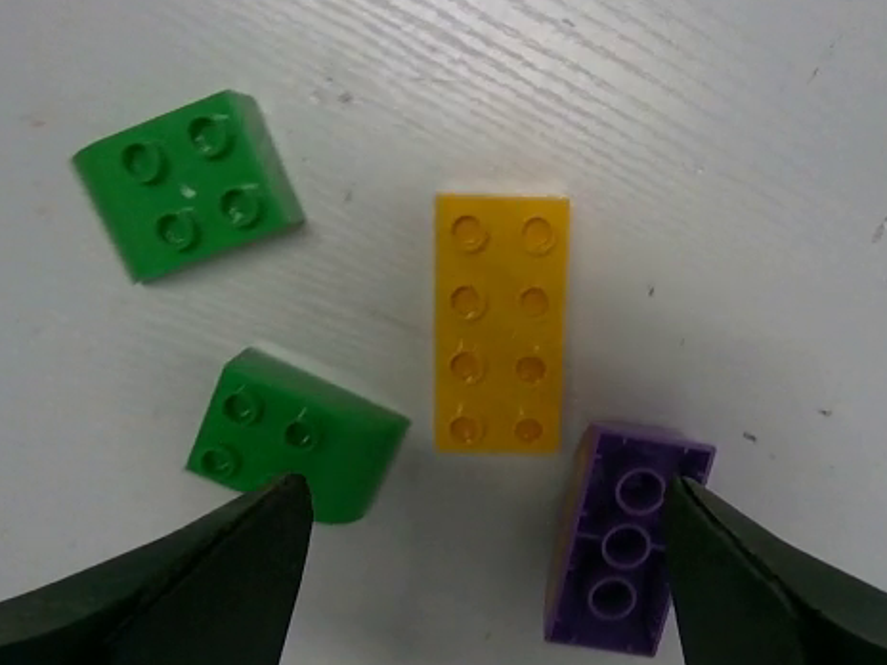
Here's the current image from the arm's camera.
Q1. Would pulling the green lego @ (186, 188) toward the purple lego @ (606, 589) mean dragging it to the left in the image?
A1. no

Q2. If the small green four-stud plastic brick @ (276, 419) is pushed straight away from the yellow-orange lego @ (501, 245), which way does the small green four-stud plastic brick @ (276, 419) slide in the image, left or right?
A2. left

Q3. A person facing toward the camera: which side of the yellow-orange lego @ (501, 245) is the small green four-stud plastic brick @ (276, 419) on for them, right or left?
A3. right

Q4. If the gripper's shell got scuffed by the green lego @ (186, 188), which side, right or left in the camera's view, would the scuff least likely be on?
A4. right

